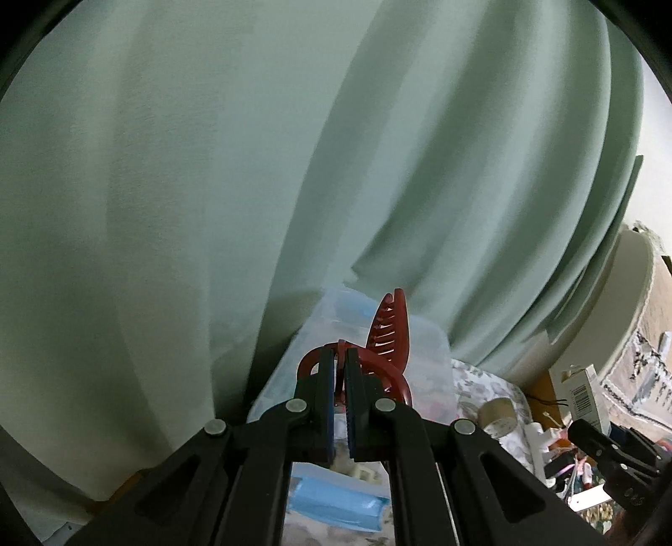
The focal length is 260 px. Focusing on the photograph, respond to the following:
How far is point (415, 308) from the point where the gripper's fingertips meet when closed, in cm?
40.8

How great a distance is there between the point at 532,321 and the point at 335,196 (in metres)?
0.534

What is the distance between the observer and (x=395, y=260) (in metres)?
0.490

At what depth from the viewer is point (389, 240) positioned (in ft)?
1.580

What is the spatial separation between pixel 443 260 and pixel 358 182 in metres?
0.215

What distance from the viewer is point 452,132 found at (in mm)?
328

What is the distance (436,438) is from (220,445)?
67 mm

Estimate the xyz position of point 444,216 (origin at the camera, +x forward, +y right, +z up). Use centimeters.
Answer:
(40.8, 19.1, 12.1)

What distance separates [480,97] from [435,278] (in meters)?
0.345

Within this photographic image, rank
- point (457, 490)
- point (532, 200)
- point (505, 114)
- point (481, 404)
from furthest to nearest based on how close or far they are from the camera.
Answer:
point (481, 404)
point (532, 200)
point (505, 114)
point (457, 490)

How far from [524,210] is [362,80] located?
0.370 m

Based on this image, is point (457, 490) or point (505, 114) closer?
point (457, 490)

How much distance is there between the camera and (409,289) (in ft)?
1.642

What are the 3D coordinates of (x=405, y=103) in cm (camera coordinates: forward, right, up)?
(28.8, 10.2, 26.0)

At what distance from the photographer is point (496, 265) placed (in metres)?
0.451

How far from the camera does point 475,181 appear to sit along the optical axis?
36.1 centimetres

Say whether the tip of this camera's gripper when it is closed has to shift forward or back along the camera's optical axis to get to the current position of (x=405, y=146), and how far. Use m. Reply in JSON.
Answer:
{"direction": "forward", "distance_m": 0.197}

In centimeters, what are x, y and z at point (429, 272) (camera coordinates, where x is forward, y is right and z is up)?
(46.6, 18.0, 2.8)

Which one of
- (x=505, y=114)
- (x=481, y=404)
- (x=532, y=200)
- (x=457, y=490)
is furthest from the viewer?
(x=481, y=404)

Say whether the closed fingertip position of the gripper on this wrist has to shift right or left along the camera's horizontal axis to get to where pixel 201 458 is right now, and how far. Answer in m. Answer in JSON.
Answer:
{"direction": "left", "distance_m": 0.037}

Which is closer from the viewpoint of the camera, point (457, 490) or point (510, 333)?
point (457, 490)

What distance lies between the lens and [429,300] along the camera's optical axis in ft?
1.594

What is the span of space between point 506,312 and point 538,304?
10.0 cm

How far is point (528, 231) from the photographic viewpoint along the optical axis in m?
0.390

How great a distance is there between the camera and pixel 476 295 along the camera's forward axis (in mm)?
489

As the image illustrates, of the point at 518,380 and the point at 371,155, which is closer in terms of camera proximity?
the point at 371,155

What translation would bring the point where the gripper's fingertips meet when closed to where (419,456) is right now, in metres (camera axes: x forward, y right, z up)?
(-0.075, 0.023, -0.010)
